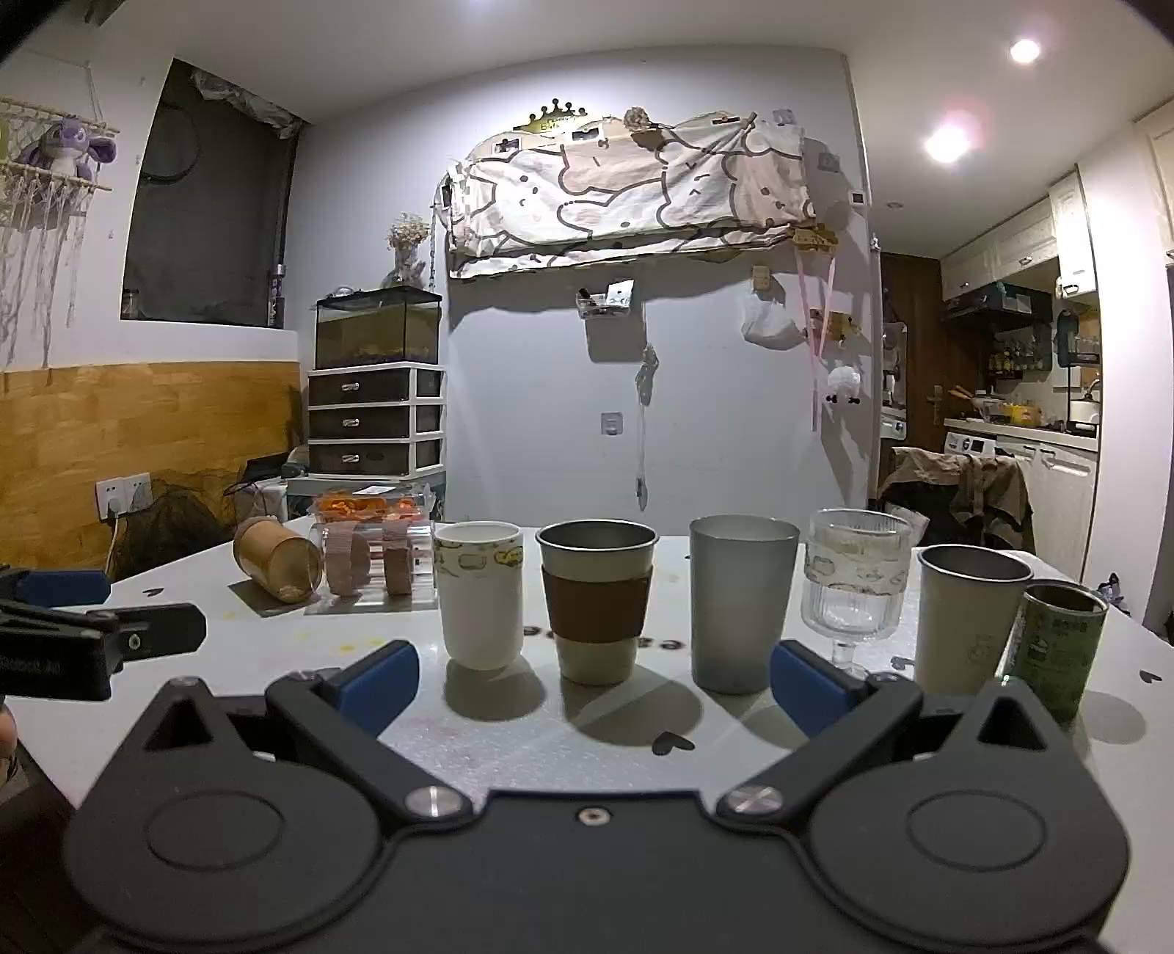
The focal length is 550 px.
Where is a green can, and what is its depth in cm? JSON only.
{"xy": [1057, 627], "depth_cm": 25.1}
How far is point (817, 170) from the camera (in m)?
1.093
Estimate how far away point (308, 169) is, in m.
1.397
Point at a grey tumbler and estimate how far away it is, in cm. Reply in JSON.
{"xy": [739, 558], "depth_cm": 32.7}
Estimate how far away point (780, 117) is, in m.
1.083
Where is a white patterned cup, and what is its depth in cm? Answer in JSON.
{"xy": [478, 558], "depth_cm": 35.3}
